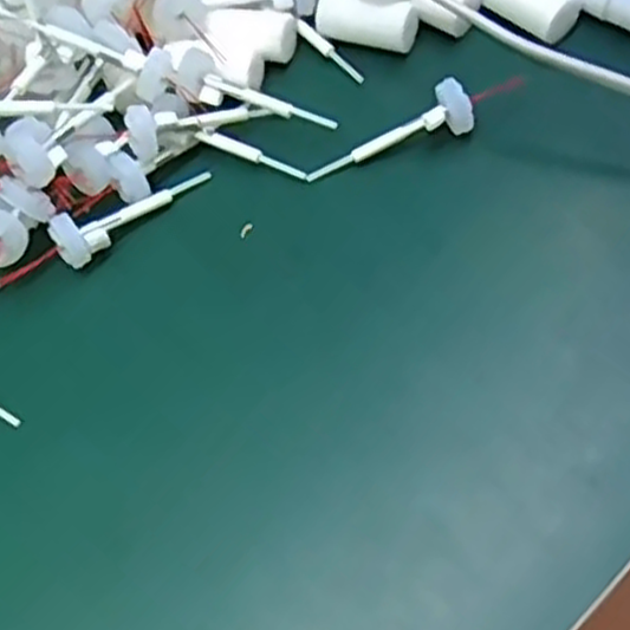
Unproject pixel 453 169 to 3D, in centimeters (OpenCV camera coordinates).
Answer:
(5.4, -5.7, 34.2)

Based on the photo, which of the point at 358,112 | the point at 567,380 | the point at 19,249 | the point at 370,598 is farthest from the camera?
the point at 358,112

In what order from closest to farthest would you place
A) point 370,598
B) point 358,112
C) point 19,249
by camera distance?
point 370,598 → point 19,249 → point 358,112

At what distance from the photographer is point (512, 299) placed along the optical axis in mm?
311

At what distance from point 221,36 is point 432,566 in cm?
23.4

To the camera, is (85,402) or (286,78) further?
(286,78)

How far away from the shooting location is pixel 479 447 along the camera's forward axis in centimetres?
28.0

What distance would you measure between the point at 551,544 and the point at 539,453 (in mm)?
30

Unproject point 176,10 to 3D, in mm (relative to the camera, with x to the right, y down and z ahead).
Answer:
(-56, -124, 365)

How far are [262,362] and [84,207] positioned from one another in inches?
4.13

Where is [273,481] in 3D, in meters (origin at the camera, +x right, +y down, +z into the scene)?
(-0.014, 0.055, 0.285)

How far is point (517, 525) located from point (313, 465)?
6.8cm

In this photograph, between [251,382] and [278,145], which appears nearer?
[251,382]

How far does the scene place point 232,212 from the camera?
343 mm

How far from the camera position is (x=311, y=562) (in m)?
0.270

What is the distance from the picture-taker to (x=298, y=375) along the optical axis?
0.302 m

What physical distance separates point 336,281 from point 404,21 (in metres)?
0.121

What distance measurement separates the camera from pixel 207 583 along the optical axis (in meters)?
0.272

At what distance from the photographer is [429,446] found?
0.928 feet

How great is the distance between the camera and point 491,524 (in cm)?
26.5

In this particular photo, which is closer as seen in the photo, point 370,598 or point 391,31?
point 370,598

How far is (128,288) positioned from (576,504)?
17.9 centimetres

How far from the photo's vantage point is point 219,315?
12.57 inches
